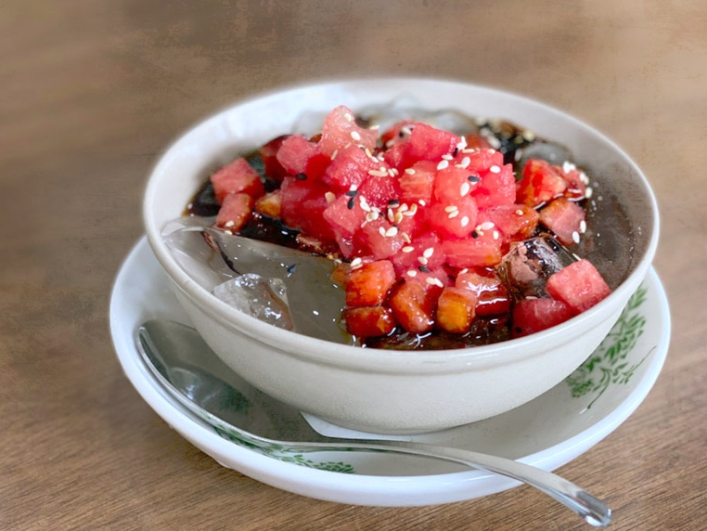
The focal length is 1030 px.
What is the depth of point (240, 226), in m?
0.35
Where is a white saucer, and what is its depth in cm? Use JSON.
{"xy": [411, 474], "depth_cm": 30.9}
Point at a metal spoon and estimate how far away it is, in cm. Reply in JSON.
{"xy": [291, 428], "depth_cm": 31.8}
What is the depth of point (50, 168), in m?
0.40
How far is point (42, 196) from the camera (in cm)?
40.4
